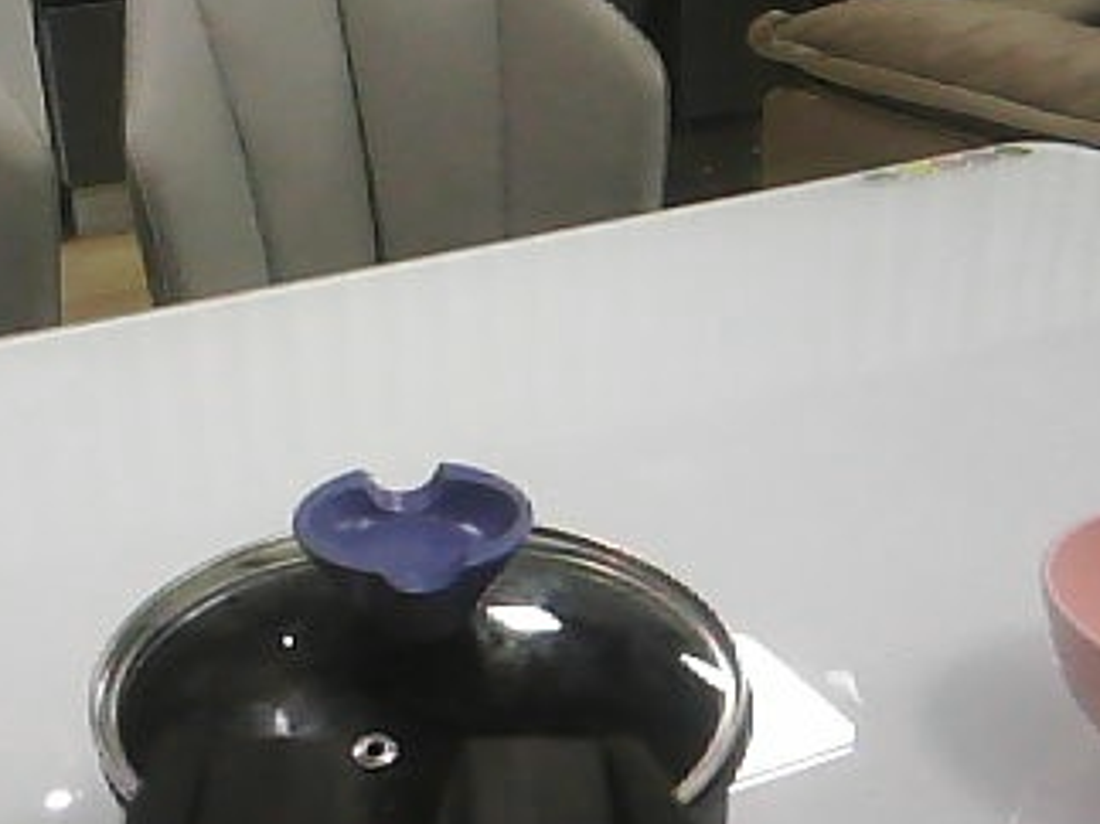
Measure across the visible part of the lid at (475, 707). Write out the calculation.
Actual size ≈ 16.8 cm
Edges: (93, 722), (747, 697)
Size in the image = √((747 − 93)² + (722 − 697)²) = 654 px
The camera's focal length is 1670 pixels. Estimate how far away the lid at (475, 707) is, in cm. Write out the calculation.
Depth = focal length × actual size / size in the image = 1670 × 16.8 / 654 = 42.9 cm
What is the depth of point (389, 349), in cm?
88.8
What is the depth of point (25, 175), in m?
1.265
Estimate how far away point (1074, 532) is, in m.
0.563
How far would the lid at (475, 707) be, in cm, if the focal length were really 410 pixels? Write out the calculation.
Depth = focal length × actual size / size in the image = 410 × 16.8 / 654 = 10.5 cm
